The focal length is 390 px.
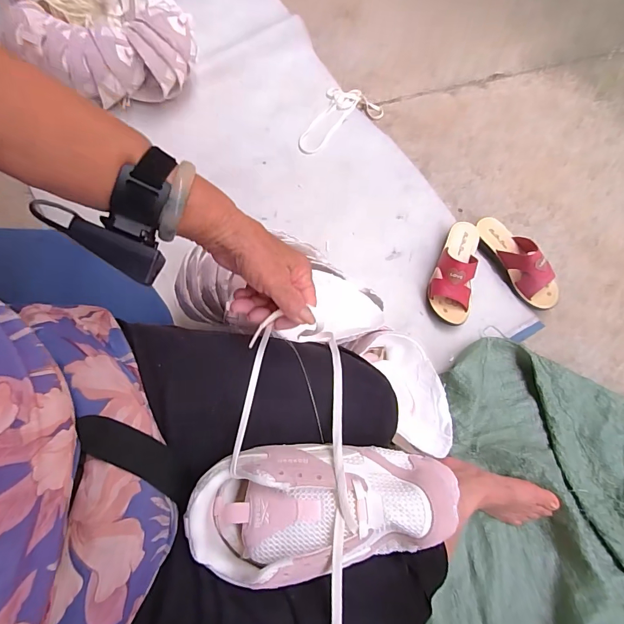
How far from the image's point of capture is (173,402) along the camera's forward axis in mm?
358

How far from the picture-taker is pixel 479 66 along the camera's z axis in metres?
1.056

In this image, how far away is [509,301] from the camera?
2.689ft

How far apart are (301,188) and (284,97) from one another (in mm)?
280

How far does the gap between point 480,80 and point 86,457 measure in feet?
3.965

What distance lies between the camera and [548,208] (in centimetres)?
90.5

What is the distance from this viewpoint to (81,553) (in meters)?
0.254

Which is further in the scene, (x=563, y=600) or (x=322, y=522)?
(x=563, y=600)

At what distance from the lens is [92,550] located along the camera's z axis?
260 mm

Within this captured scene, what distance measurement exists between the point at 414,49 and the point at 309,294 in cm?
106.7

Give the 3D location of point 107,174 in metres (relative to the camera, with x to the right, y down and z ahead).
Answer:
(-0.147, -0.099, 0.280)

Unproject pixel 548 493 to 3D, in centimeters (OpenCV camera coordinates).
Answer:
(40.0, 30.7, 66.0)

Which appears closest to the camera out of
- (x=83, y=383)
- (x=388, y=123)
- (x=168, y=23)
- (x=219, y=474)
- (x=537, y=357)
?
(x=83, y=383)

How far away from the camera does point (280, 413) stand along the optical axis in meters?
0.369

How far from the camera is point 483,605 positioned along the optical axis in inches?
25.00

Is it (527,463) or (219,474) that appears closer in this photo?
(219,474)

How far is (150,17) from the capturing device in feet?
2.775

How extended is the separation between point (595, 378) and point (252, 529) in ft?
2.474

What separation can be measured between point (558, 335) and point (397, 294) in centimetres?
33.3

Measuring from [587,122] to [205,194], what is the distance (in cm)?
112.7

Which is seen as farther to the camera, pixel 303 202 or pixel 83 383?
pixel 303 202

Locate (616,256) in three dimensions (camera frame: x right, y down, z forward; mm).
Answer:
(670, -122, 859)

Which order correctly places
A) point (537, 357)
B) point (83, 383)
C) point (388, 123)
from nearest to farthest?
point (83, 383)
point (537, 357)
point (388, 123)
